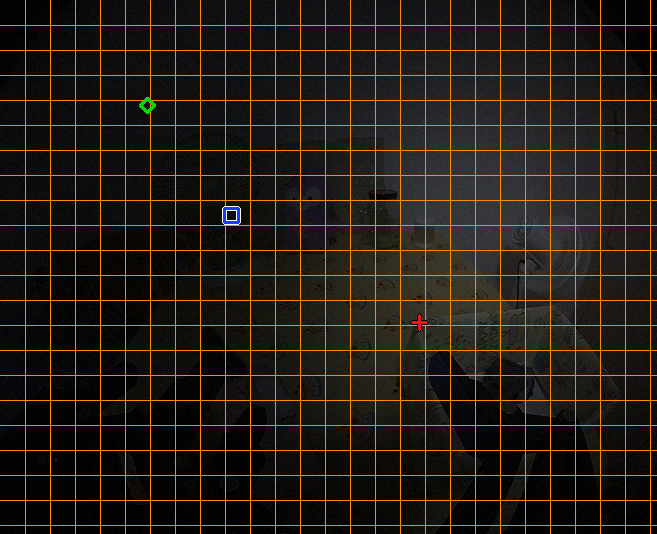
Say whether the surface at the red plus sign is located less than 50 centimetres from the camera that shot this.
Yes.
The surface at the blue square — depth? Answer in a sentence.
It's roughly 44.5 centimetres from the lens.
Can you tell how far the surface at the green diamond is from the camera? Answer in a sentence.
It's roughly 49.2 centimetres from the lens.
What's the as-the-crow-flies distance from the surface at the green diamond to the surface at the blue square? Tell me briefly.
Looks like 57.1 centimetres.
